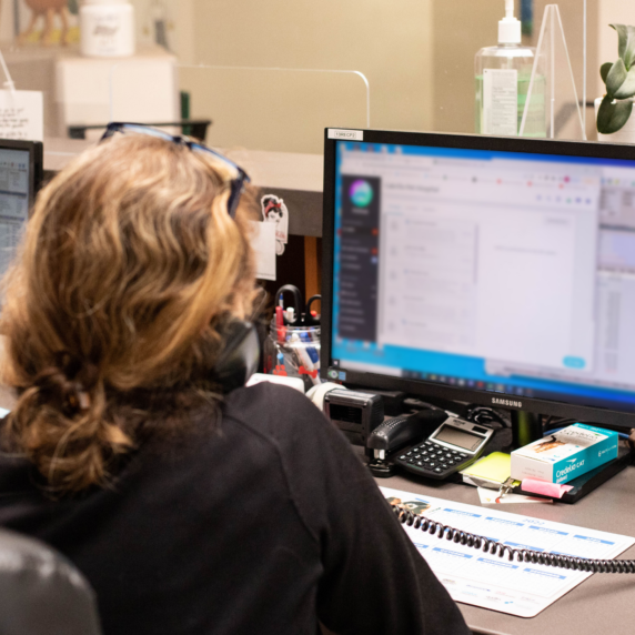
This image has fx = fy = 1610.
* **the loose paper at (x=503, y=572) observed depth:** 6 feet
